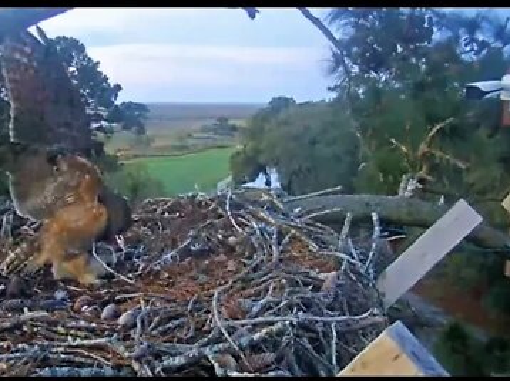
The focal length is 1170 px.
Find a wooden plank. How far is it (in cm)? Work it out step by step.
Location: (426, 252)
Opposite edges: (382, 294), (472, 208)
Span in pixels = √((472 − 382)² + (294 − 208)²) = 124 px
Real span ≈ 38.3 cm
Depth = focal length × real span / span in pixels = 1170 × 38.3 / 124 = 361.4 cm
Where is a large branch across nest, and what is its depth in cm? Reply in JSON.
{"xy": [406, 218], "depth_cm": 385.6}
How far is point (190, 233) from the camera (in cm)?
395.9
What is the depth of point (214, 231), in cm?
400.4
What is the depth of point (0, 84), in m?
3.36
